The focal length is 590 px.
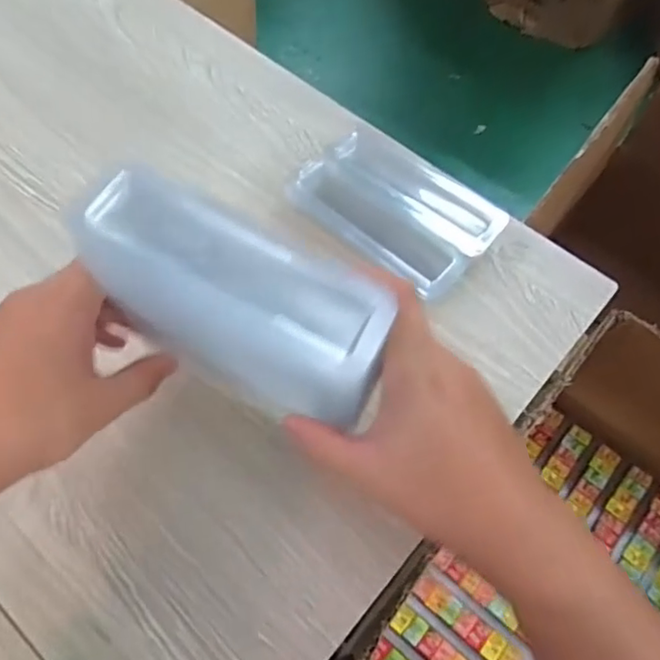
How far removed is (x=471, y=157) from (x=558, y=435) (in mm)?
989

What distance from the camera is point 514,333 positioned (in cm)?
40.3

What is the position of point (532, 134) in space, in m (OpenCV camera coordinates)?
(0.488, -0.471, 1.424)

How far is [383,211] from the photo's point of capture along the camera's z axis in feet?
1.410

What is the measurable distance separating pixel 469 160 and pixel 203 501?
137.8 cm

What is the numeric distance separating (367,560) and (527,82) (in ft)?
4.542

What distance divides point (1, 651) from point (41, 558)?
0.155ft

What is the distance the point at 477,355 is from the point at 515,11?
69.34 inches

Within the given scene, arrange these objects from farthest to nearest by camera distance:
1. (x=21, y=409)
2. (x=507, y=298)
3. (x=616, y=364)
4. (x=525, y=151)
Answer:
(x=525, y=151)
(x=616, y=364)
(x=507, y=298)
(x=21, y=409)

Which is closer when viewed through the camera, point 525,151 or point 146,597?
point 146,597

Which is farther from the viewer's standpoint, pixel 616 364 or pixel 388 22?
pixel 388 22

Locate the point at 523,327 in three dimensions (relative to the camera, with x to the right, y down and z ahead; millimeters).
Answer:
(133, -2, 406)

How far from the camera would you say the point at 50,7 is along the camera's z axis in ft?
1.822

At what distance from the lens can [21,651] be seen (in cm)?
31.0

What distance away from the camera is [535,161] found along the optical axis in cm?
144.6

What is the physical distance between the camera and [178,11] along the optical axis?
552 mm

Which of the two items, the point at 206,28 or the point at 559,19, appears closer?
the point at 206,28

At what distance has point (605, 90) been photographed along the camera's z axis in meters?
1.300

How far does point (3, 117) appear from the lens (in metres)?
0.488

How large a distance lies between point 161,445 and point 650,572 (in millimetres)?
577

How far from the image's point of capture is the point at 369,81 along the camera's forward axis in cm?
161.1

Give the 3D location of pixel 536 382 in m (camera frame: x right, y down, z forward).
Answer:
(0.135, 0.034, 0.386)

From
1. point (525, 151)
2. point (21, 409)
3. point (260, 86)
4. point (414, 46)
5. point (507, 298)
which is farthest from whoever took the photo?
point (414, 46)
